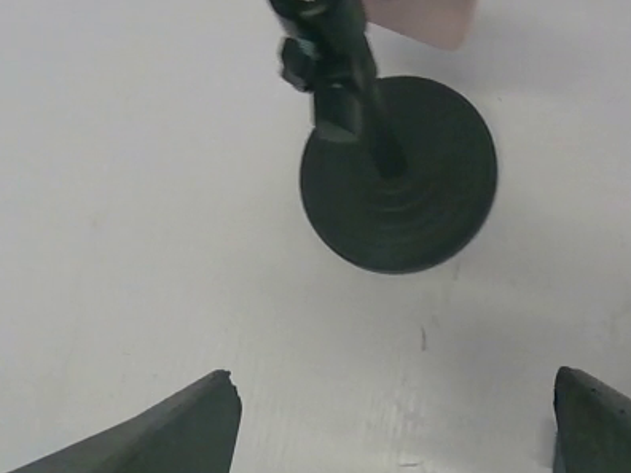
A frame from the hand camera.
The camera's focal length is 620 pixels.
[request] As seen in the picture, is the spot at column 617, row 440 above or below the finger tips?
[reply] Below.
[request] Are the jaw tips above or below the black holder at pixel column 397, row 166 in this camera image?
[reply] Below.
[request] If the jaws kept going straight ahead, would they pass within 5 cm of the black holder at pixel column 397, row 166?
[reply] no
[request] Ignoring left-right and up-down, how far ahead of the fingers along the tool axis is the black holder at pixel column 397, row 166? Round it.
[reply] 19 cm.
